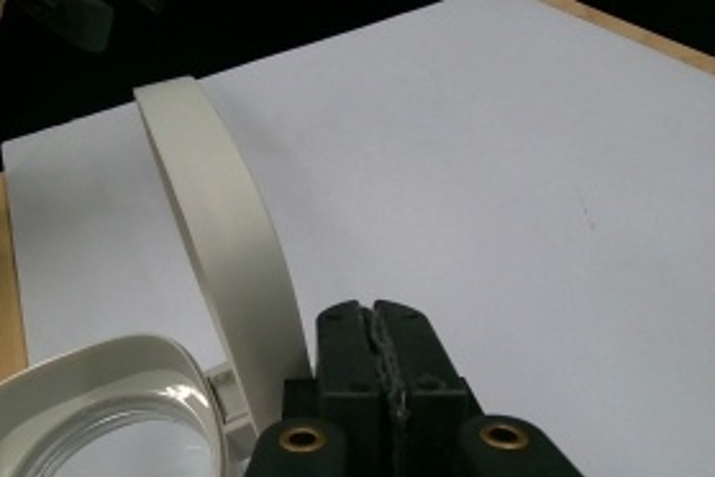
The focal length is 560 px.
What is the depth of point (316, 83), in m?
0.464
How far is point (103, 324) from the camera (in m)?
0.313
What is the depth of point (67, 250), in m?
0.359
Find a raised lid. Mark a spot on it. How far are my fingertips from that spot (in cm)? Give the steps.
Where the fingertips would meet: at (363, 339), depth ≈ 11.2 cm
Raised lid: at (219, 244), depth ≈ 9.0 cm
Forward = object depth − fingertip depth = 9.0 − 11.2 = -2.2 cm
Right of the fingertips ≈ -2.5 cm
Down from the fingertips ≈ -1.7 cm
Straight-line distance = √(forward² + right² + down²) = √((-2.2)² + (-2.5)² + (-1.7)²) = 3.7 cm
